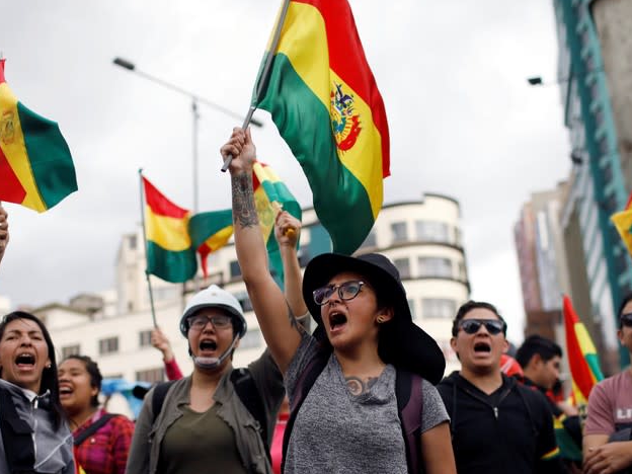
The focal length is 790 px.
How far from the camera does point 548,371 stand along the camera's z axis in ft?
24.0

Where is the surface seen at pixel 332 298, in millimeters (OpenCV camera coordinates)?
(67, 246, 3187)

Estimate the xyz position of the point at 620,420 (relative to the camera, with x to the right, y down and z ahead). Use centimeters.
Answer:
(175, 106, 453)

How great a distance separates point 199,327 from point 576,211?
175ft

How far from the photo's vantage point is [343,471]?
279 cm

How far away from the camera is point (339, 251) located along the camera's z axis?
3.75m

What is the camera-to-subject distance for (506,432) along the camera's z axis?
4.55 m

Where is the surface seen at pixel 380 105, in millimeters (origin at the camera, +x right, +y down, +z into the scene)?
(353, -719, 4350)

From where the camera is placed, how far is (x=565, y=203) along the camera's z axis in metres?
60.9

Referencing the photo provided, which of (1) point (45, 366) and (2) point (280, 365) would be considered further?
(1) point (45, 366)

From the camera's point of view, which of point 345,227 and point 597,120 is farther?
point 597,120

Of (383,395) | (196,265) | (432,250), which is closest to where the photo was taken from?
(383,395)

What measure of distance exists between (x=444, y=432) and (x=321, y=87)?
1.90 meters

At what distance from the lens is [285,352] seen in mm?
3162

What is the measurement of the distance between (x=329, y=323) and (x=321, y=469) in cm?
60

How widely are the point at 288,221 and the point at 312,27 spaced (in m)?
1.21

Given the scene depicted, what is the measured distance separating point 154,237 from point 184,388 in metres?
4.52

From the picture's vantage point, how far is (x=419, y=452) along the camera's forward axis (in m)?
2.94

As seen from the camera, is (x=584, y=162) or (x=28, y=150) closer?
(x=28, y=150)

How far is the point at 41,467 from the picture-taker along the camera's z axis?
3802 mm

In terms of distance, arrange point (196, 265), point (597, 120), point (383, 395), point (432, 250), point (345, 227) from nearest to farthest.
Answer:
1. point (383, 395)
2. point (345, 227)
3. point (196, 265)
4. point (597, 120)
5. point (432, 250)

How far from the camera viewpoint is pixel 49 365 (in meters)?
4.26

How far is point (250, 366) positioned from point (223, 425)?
1.45 feet
